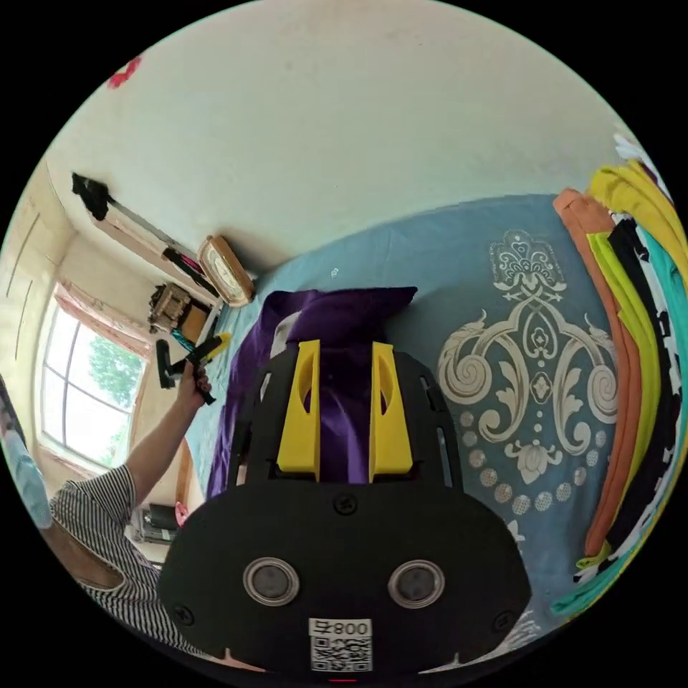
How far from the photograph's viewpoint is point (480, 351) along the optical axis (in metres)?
0.182

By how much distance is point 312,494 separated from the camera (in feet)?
0.153

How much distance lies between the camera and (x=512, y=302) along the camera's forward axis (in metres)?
0.172

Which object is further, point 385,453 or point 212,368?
point 212,368

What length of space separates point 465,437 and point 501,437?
35mm

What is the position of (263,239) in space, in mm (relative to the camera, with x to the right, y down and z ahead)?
(-270, -376, 596)

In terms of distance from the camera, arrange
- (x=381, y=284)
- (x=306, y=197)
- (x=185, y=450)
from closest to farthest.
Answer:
(x=381, y=284) < (x=306, y=197) < (x=185, y=450)

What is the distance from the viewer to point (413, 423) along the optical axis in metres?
0.072

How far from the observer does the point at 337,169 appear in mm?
306

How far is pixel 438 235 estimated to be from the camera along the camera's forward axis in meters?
0.274

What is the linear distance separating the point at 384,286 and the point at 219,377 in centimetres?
70.4

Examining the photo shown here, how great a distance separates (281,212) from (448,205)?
0.419m

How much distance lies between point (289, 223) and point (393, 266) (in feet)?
1.230

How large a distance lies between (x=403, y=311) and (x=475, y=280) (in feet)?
0.346

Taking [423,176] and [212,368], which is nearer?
[423,176]

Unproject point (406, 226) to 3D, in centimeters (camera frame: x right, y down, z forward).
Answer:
(12.3, -23.3, 33.1)

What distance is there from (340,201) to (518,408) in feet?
1.605

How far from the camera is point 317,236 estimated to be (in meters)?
0.522

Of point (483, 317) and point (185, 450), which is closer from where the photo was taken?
point (483, 317)

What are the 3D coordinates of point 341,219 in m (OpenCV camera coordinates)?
(-0.002, -0.319, 0.437)

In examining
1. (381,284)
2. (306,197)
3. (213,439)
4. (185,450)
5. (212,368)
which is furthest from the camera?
(185,450)

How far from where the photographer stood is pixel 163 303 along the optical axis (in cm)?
149.2

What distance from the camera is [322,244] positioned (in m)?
0.543
